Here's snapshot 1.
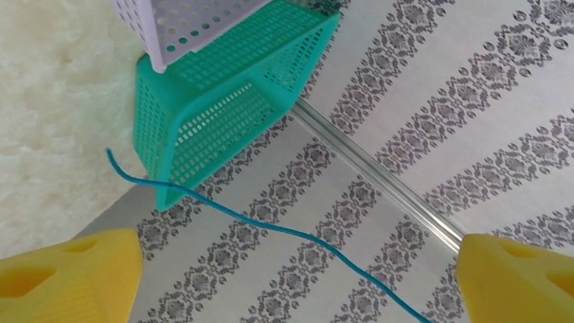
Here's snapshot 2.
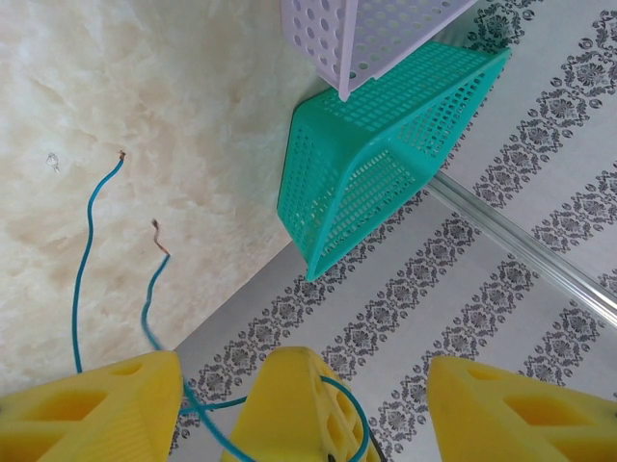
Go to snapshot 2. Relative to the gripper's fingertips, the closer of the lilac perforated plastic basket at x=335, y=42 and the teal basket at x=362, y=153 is the lilac perforated plastic basket.
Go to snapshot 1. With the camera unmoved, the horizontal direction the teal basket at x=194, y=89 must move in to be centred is right.
